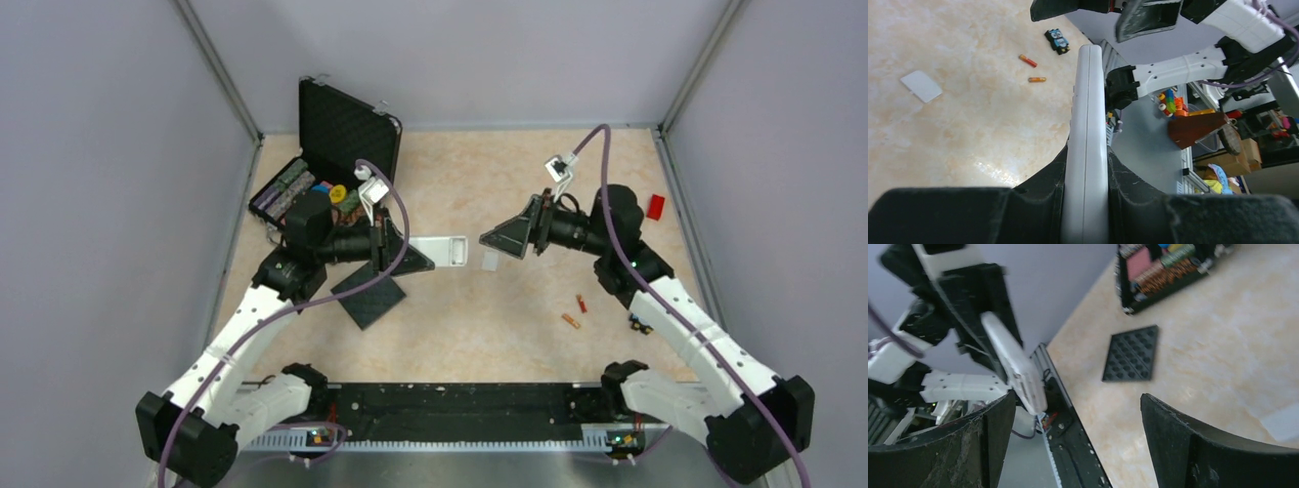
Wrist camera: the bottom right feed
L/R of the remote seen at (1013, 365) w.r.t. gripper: Left
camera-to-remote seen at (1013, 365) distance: 17.0 centimetres
